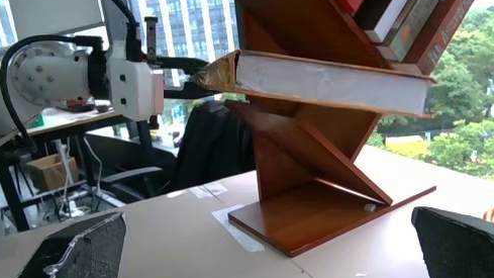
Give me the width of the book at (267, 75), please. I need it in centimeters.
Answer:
My estimate is 3.7 centimeters.
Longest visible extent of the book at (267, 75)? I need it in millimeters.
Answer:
Roughly 210 millimeters.
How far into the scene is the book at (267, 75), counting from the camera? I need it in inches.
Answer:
Approximately 13.5 inches.
